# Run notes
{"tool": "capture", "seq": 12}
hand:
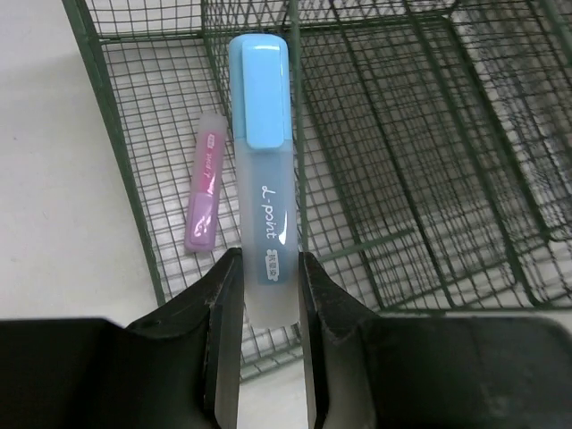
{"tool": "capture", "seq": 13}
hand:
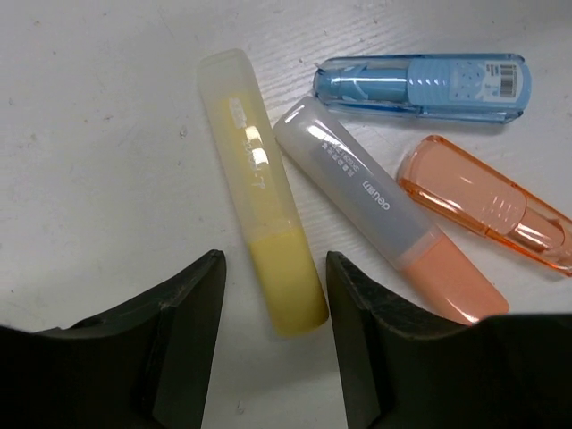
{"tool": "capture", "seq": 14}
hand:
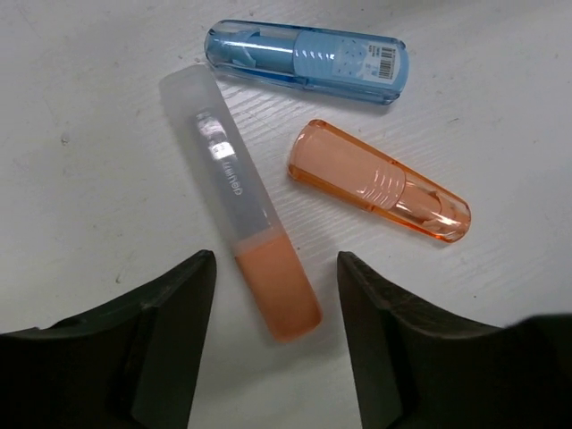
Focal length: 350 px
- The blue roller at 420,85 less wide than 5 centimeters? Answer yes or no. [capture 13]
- Yes.
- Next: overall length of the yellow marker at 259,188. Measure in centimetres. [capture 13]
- About 12.4 centimeters.
